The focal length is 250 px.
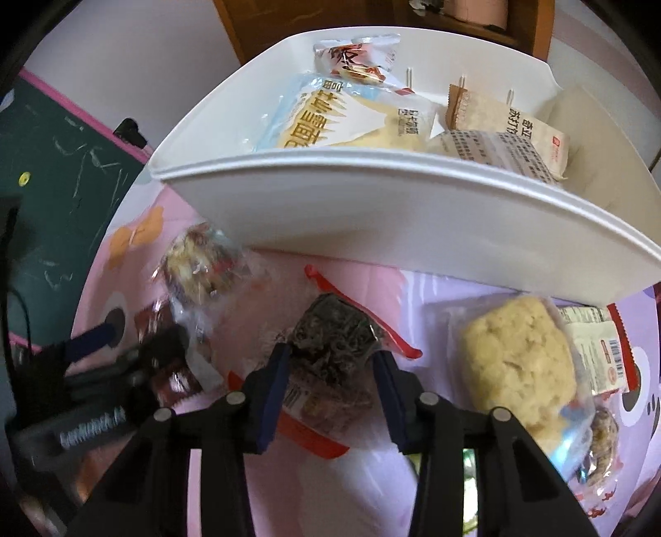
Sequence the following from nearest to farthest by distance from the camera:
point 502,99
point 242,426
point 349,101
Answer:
1. point 242,426
2. point 349,101
3. point 502,99

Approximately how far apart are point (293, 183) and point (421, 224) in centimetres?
5.2

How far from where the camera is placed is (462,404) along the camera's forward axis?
0.11m

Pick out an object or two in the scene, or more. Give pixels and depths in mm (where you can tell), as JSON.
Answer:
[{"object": "dark snack packet", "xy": [331, 339], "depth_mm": 112}, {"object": "chalkboard", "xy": [62, 186]}, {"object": "white bin", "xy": [372, 207], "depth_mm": 91}]

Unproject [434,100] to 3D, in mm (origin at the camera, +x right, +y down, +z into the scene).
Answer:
(115, -204, 207)

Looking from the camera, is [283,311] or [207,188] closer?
[207,188]

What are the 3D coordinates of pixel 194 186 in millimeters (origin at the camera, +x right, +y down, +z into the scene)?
(-63, -45, 98)

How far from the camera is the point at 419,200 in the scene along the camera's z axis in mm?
80

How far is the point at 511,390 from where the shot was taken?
0.252 ft

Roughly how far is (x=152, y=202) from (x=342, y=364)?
0.909 feet

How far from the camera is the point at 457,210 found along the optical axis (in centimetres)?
7.8

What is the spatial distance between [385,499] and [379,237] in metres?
0.14

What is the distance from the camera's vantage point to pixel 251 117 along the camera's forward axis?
165 mm

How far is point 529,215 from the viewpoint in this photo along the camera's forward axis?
65 mm

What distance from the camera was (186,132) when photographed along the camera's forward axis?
0.371ft

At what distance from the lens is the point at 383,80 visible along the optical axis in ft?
0.56

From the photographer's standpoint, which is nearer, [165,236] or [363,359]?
[363,359]

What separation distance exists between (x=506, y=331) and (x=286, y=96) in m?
0.27
